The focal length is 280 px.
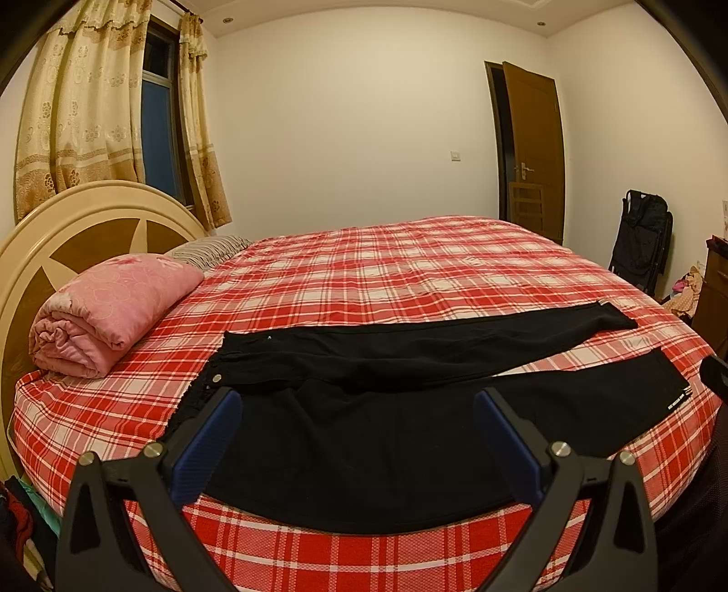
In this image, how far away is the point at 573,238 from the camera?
7.408 feet

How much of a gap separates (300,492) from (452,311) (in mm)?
444

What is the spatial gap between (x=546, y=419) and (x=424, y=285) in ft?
1.51

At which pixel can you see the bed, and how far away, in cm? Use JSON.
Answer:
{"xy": [386, 273], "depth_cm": 80.4}

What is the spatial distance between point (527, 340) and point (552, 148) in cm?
276.3

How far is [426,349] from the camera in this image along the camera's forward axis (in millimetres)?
438

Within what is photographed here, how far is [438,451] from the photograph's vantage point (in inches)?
10.62

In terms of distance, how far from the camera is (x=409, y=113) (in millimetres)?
1902

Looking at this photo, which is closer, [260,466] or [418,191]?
[260,466]

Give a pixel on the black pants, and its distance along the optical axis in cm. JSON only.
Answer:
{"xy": [386, 410], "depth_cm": 33.1}

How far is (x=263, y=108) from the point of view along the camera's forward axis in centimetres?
180.1

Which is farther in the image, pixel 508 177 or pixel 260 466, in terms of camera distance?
pixel 508 177

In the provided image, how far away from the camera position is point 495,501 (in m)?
0.20

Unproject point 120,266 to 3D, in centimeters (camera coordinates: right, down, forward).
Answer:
(-65.8, -12.4, 56.4)

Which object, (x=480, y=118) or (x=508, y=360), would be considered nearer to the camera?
(x=508, y=360)

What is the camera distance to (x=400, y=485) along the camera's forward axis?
0.24 meters

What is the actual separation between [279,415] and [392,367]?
0.16 m

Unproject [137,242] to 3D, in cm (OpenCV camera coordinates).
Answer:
(-104.5, -32.9, 100.4)

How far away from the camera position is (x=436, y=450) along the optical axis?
27.1cm
